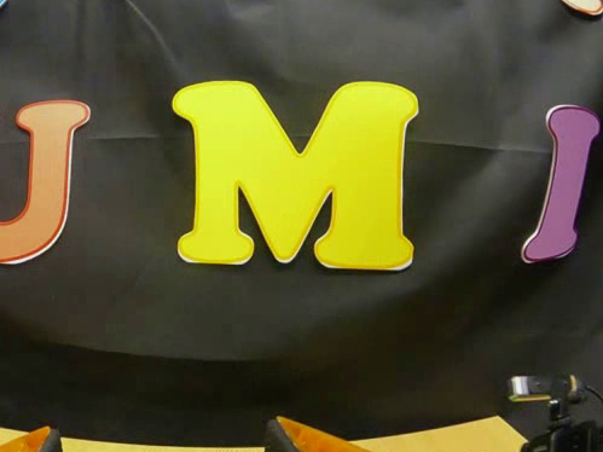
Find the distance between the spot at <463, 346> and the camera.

56.3 centimetres

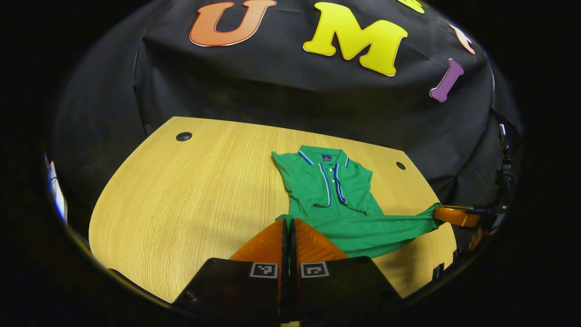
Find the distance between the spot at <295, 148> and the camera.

43.8 centimetres

